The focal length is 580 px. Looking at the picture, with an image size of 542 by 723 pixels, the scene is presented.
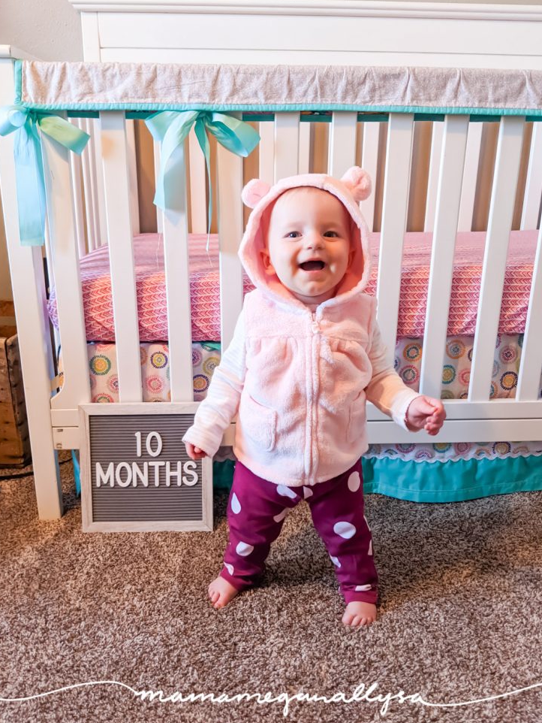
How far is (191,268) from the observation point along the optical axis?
1.13 meters

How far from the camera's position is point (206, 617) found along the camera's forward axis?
861 millimetres

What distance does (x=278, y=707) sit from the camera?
713mm

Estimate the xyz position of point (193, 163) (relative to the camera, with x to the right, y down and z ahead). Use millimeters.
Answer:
(-226, -576, 1676)

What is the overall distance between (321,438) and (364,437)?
10 centimetres

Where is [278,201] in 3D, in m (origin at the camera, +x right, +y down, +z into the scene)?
(0.01, -0.22, 0.79)

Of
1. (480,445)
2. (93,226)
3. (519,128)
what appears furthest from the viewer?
(93,226)

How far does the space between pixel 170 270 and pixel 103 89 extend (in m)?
0.30

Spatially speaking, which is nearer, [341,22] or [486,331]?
[486,331]

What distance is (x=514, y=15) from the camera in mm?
1644

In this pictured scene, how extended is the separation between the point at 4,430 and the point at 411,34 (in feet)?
5.01

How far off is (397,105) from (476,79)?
13 cm

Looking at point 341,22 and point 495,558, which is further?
point 341,22

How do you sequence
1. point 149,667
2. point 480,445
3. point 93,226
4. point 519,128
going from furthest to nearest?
1. point 93,226
2. point 480,445
3. point 519,128
4. point 149,667

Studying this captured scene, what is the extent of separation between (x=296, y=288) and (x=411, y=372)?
432 millimetres

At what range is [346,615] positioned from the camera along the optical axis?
2.81 ft

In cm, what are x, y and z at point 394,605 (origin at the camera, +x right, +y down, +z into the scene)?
(19, 37, 89)

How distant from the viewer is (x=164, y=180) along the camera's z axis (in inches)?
37.2

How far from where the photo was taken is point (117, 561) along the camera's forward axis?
0.99 meters

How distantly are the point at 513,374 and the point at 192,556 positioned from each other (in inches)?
27.7

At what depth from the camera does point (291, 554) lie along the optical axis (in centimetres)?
101

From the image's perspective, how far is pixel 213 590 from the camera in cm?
90
